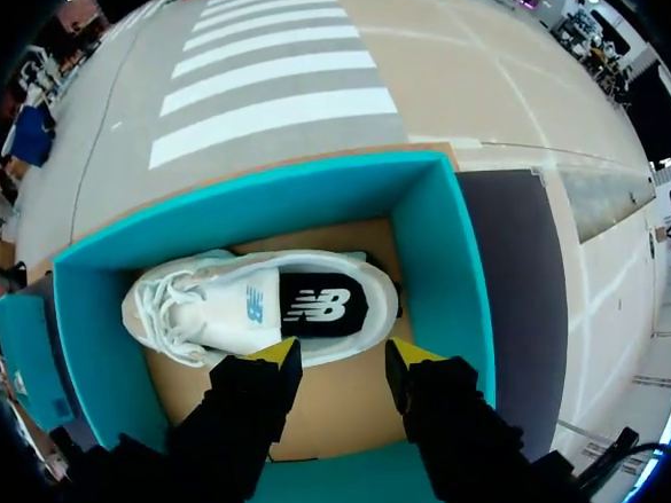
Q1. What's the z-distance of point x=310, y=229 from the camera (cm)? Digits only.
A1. 26.4

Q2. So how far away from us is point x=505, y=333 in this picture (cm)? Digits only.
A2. 26.5

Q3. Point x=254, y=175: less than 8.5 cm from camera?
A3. No

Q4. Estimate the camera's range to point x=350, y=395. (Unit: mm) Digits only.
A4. 242

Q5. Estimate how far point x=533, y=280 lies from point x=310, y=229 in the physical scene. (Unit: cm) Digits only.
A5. 33.9

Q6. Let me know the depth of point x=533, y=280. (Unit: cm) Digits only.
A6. 27.8

